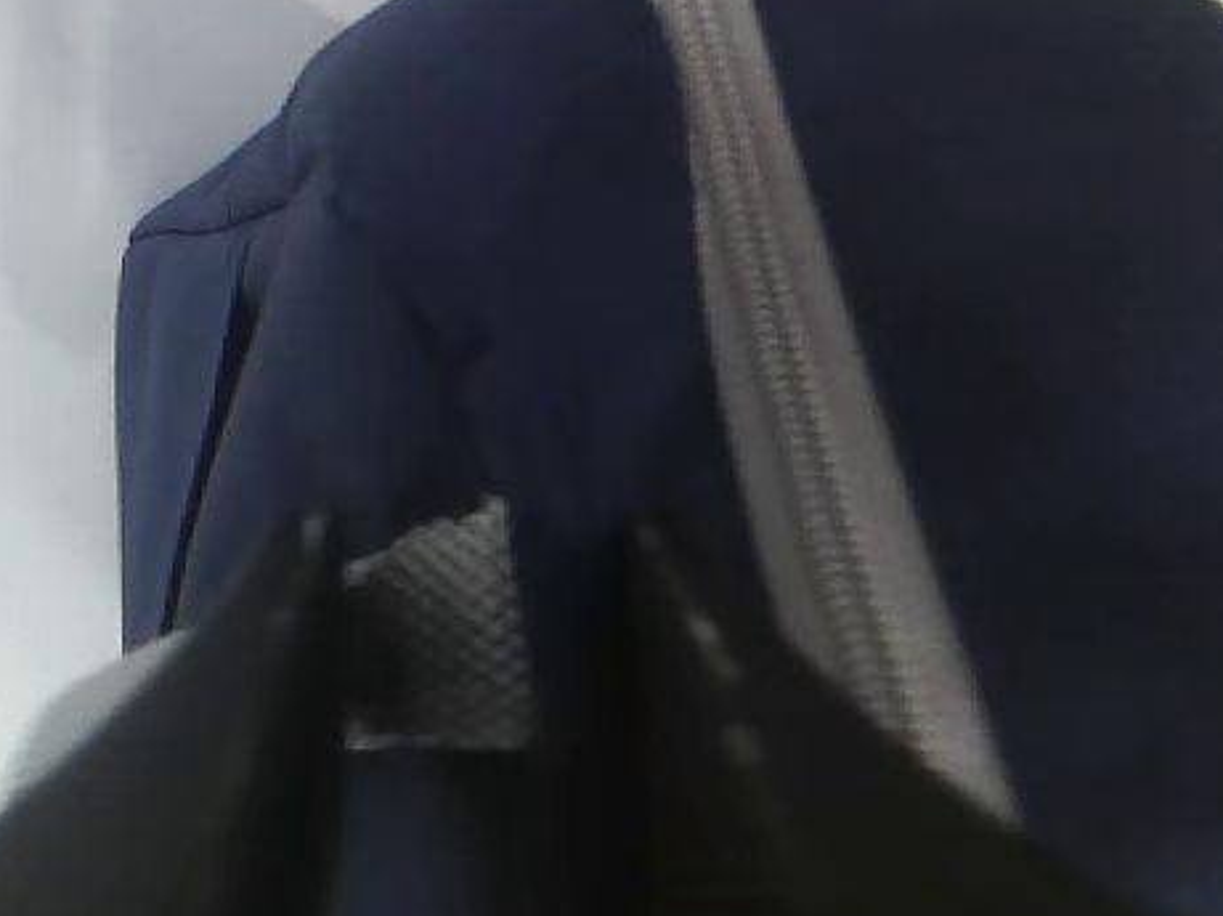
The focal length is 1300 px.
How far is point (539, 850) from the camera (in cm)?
9.4
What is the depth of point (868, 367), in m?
0.11
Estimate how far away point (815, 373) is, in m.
0.11
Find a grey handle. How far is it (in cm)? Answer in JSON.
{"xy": [441, 657], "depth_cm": 10.0}
